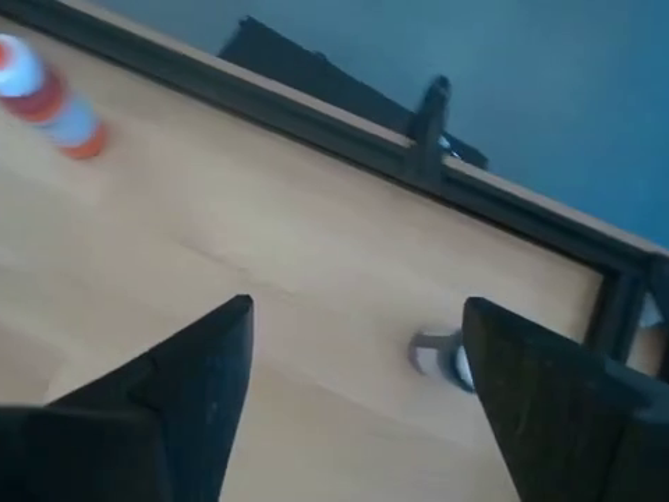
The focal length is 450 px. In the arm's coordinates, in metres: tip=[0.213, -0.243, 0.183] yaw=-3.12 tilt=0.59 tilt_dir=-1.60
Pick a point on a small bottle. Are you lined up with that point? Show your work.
Small bottle: pixel (4, 64)
Going straight down, the gripper lands at: (321, 345)
Offset right in the picture ≈ -0.165 m
Offset up in the picture ≈ 0.137 m
Picture right, in the arm's axes = (cos(yaw), sin(yaw)) = (cos(-3.12), sin(-3.12)) = (-1.000, -0.022)
Picture up, in the arm's axes = (-sin(yaw), cos(yaw)) = (0.022, -1.000)
Move = offset right × picture right + offset up × picture up = -0.165 × (-1.000, -0.022) + 0.137 × (0.022, -1.000) = (0.168, -0.133) m
New position = tip + move = (0.213, -0.243) + (0.168, -0.133) = (0.381, -0.376) m
Length of the move = √(0.168² + (-0.133)²) = 0.214 m
Lined up (within 0.02 m)? 0.214 ≥ 0.02, so no
